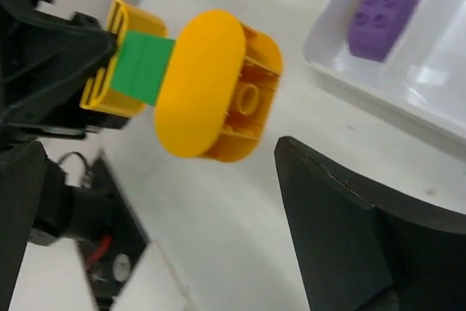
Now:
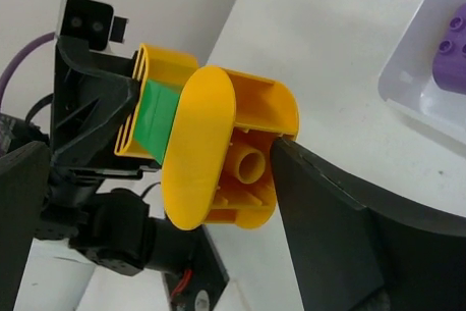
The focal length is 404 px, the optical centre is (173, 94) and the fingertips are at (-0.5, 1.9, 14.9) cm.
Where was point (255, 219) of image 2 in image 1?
[242, 151]
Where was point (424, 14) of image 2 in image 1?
out of view
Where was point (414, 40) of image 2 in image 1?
[333, 10]
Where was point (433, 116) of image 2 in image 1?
[346, 78]
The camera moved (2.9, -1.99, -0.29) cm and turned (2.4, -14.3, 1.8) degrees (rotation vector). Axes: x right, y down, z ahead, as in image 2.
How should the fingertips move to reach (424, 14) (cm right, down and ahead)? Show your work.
In image 1: out of view, so can't triangulate
Depth by eye ≈ 26.7 cm
Right of the camera ≈ 16.8 cm
Down from the camera ≈ -5.3 cm
Offset = (right, down, depth) - fingertips = (16.8, -5.3, 26.7) - (-0.5, 1.9, 14.9) = (17.3, -7.2, 11.8) cm
Between the fingers? no
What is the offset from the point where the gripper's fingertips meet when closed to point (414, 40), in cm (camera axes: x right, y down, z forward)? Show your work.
In image 1: (333, 10)
Lens distortion: small
Corrected for the turn = (333, 10) rotated by (-2.4, 14.3, -1.8) degrees = (460, 9)
Disparity in x = 460 - 414 = 46 px
Pixels from centre = 460 - 173 = 287 px
Depth = (focal length × move right - pixels from centre × move ahead) / disparity = (404 × 2.9 - 287 × (-0.29)) / 46 = (1171.6 - (-83.23)) / 46 = 1254.83 / 46 = 27.3 cm
Right of the camera ≈ 16.5 cm
Down from the camera ≈ -3.7 cm
Offset = (right, down, depth) - fingertips = (16.5, -3.7, 27.3) - (-0.5, 1.9, 14.9) = (17.0, -5.6, 12.4) cm
Between the fingers? no
